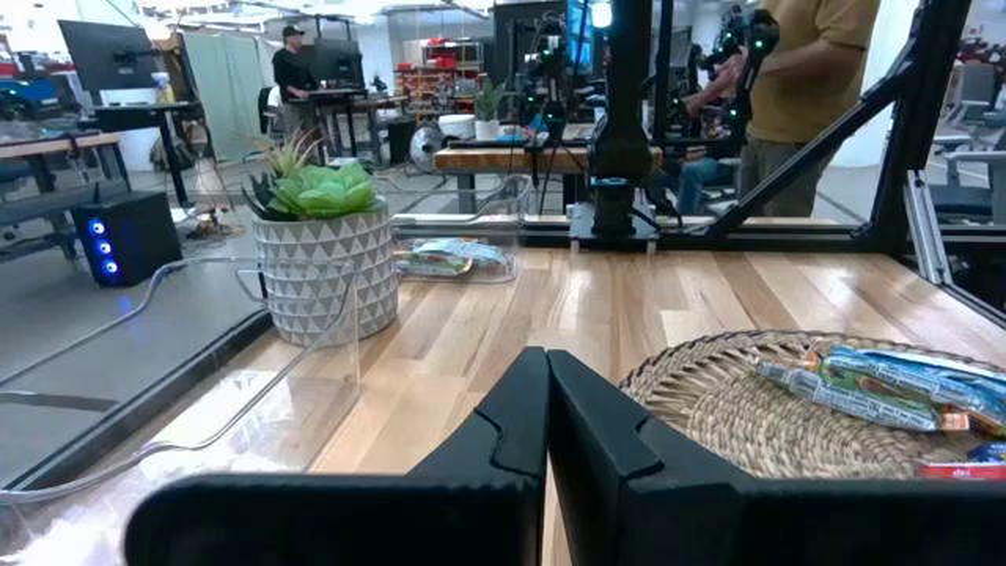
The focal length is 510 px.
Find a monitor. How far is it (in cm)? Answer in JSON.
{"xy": [113, 55], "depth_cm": 366.4}
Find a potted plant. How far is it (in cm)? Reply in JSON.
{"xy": [323, 219], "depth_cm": 47.0}
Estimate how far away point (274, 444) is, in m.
0.368
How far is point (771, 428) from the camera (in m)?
0.356
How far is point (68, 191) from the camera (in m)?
3.209
